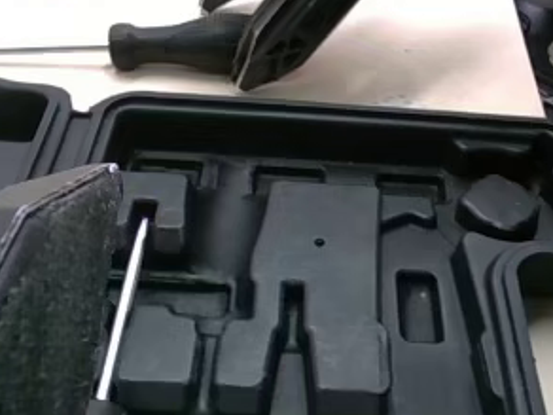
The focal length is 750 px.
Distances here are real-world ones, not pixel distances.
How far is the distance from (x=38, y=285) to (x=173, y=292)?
6.63 inches

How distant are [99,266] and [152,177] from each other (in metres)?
0.170

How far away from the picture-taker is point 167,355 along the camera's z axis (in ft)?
0.687

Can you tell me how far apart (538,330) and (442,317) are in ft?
0.120

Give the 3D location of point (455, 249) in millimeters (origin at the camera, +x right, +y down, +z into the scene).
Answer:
(61, 14, 251)

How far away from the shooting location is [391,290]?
0.245m

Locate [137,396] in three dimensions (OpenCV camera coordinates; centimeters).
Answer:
(-3.7, 5.1, 20.4)

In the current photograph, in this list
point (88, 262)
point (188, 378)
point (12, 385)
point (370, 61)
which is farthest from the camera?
point (370, 61)

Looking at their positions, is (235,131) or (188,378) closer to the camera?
(188,378)

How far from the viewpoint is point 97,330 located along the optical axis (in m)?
0.091

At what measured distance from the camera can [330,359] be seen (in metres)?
0.210

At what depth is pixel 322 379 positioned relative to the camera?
205mm

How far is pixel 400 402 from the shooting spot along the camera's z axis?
215mm

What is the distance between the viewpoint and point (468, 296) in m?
0.235

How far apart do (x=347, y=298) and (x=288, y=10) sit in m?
0.135

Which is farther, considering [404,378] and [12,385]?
[404,378]

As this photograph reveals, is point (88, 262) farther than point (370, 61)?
No

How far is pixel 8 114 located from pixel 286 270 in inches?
4.77

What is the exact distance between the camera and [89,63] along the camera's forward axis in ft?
1.113

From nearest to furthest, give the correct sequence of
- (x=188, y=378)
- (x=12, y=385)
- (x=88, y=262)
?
(x=12, y=385), (x=88, y=262), (x=188, y=378)

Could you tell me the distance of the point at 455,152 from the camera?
10.94 inches

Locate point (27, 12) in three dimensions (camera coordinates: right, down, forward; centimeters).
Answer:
(-11.7, -9.2, 36.9)

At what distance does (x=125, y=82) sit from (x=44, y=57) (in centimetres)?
4.1
